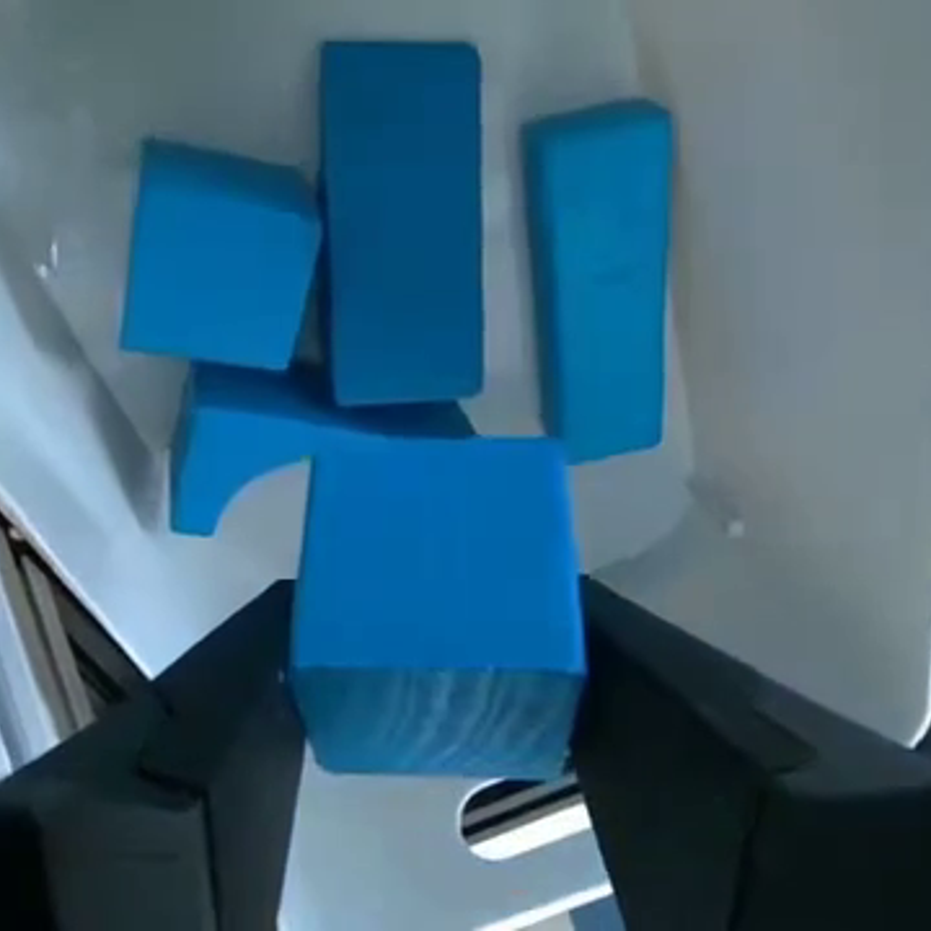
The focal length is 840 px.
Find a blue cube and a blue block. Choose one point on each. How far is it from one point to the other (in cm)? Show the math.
Blue cube: at (223, 244), depth ≈ 13.7 cm
Blue block: at (596, 151), depth ≈ 15.3 cm
Offset in the image plane ≈ 6.9 cm
Depth offset = 15.3 - 13.7 = 1.6 cm
Total distance = sqrt(offset in the image plane^2 + depth offset^2) = sqrt(6.9^2 + 1.6^2) = 7.1 cm
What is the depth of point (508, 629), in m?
0.08
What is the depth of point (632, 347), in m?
0.17
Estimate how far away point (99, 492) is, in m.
0.16
